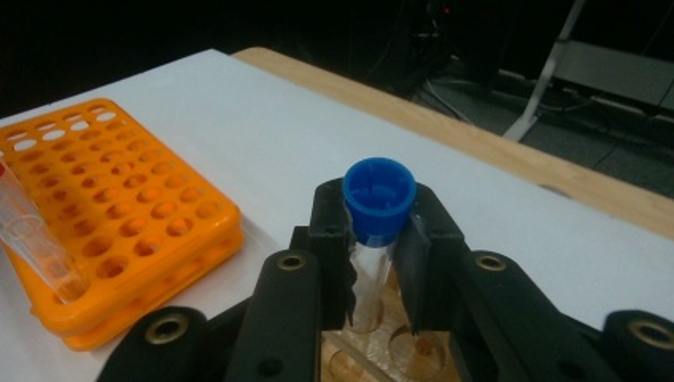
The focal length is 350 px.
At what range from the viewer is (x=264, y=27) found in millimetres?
1530

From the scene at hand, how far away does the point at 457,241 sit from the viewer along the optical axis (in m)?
0.073

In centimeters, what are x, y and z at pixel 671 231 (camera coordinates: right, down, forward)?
(32.3, 4.0, 33.2)

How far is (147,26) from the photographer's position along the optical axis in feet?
3.550

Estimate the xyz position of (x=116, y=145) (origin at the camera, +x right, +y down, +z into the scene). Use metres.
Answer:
(-0.191, -0.039, 0.298)

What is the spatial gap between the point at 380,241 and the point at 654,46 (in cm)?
192.6

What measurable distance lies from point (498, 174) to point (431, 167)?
0.069m

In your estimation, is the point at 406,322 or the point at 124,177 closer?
the point at 406,322

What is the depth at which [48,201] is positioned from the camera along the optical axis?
24.7cm

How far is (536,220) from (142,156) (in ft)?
1.153

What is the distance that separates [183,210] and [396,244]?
0.195 m

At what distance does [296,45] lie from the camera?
1620mm

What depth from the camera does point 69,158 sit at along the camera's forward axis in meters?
0.290

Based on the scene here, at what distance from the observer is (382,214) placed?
0.084 metres

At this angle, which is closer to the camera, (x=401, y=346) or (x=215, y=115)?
(x=401, y=346)

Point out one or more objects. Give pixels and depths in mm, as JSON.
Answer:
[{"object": "wooden rack", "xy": [374, 350], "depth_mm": 140}]

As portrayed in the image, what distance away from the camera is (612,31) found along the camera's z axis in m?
1.452

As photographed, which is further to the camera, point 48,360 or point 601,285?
point 601,285
